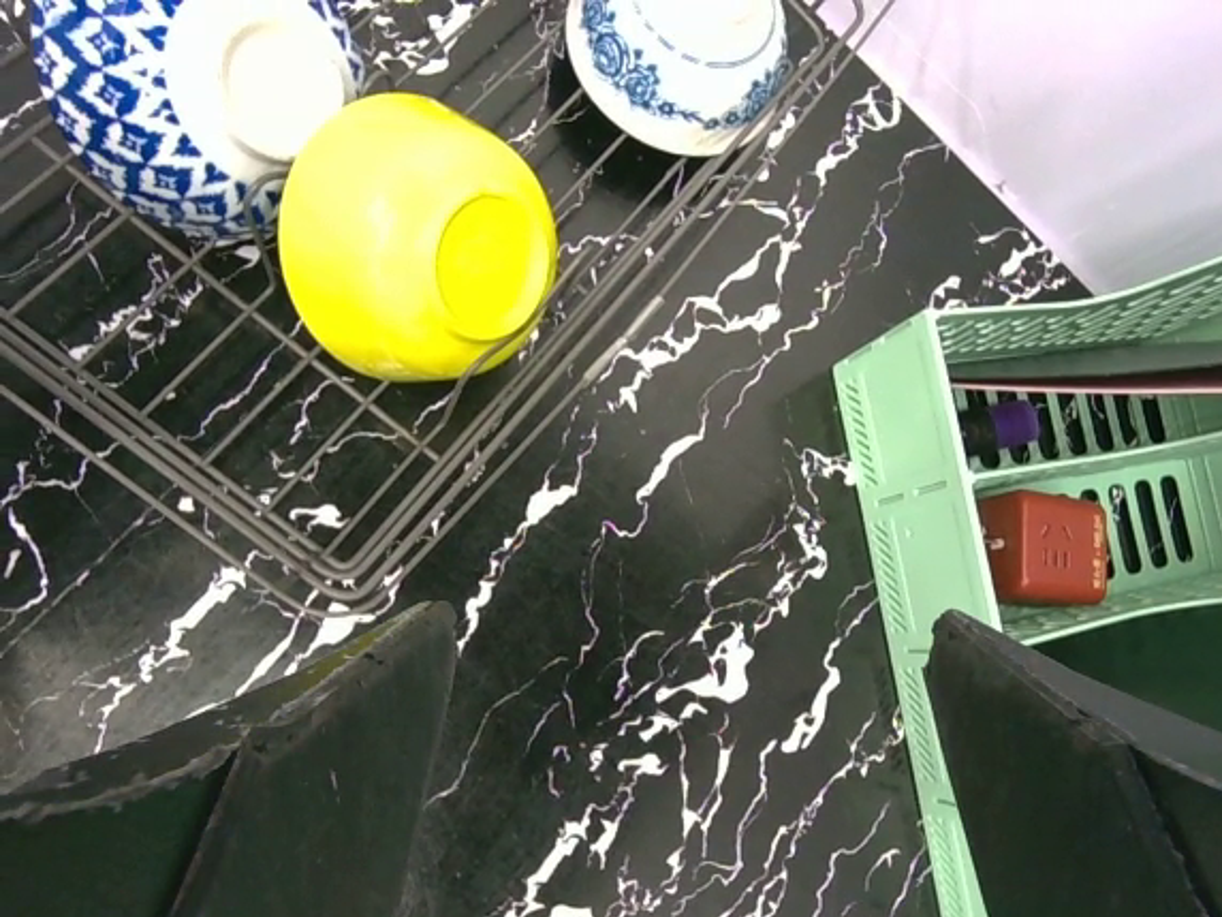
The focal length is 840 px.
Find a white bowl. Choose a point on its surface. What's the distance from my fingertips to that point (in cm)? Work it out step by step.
Where the fingertips would meet: at (682, 631), depth ~ 14.9 cm
White bowl: at (686, 75), depth ~ 39.5 cm
Forward = object depth - fingertip depth = 39.5 - 14.9 = 24.6 cm
Right of the fingertips ~ -0.1 cm
Down from the fingertips ~ -23.1 cm
Total distance = sqrt(forward**2 + right**2 + down**2) = sqrt(24.6**2 + (-0.1)**2 + (-23.1)**2) = 33.7 cm
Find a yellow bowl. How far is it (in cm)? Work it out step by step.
Position in the image: (415, 219)
Edge pixels: (417, 97), (417, 379)
Apparent size = 379 - 97 = 282 px
Actual size ~ 10.4 cm
Depth = focal length * actual size / apparent size = 840 * 10.4 / 282 = 31.0 cm
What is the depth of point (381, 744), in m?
0.117
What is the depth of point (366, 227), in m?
0.291
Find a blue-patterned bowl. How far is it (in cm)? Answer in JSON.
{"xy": [186, 101], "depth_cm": 28.5}
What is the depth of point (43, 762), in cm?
32.5
